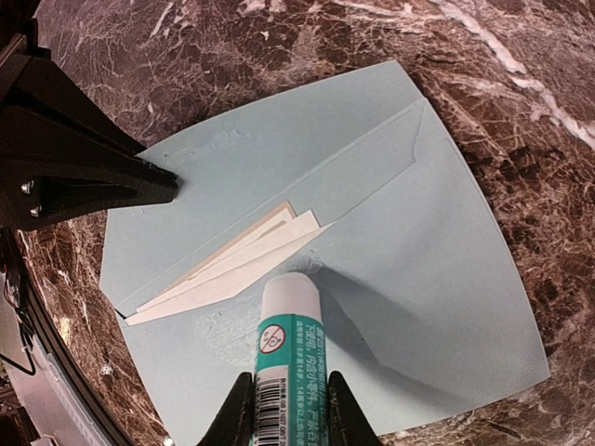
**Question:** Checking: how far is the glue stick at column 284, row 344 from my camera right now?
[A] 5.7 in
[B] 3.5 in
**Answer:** B

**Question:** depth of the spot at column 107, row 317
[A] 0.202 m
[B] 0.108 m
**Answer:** A

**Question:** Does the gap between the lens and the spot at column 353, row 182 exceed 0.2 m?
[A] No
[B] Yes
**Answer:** A

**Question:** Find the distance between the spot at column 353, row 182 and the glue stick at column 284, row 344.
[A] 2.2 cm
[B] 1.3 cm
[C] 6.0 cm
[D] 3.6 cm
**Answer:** C

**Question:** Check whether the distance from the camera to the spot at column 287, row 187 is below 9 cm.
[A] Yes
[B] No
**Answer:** B

